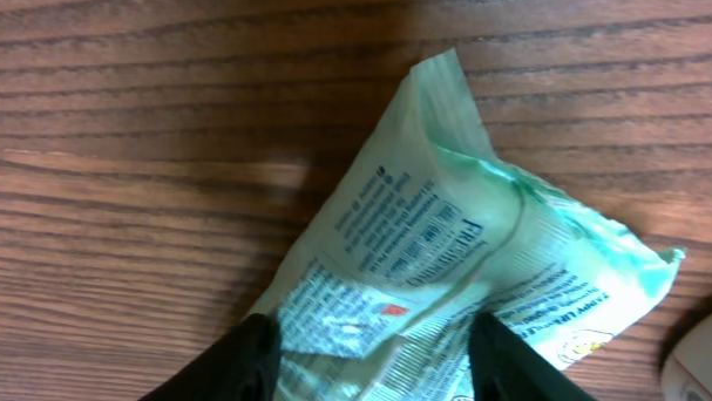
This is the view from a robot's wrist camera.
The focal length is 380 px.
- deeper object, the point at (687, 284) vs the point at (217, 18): The point at (687, 284).
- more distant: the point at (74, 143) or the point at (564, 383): The point at (74, 143).
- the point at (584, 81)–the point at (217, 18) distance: 8.0 centimetres.
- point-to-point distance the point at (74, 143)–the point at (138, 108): 2.2 centimetres.
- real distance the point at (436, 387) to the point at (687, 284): 7.5 centimetres.
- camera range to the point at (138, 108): 9.2 centimetres.
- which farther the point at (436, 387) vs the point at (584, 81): The point at (436, 387).
